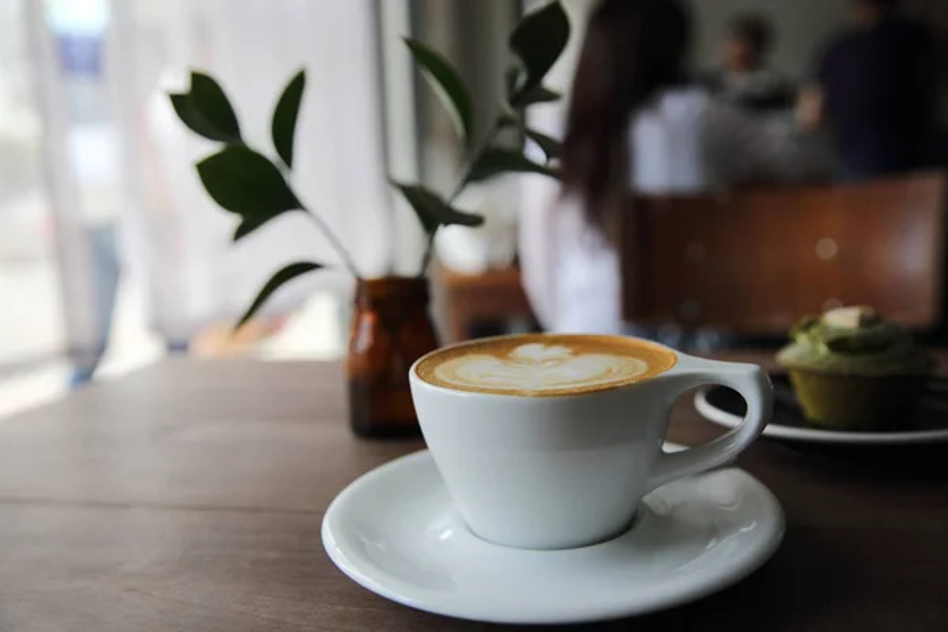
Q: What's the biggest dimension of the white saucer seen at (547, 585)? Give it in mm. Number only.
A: 158
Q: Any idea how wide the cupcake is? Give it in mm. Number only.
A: 64
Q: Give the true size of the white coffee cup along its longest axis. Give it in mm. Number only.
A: 118
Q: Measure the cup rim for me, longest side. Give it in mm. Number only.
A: 101
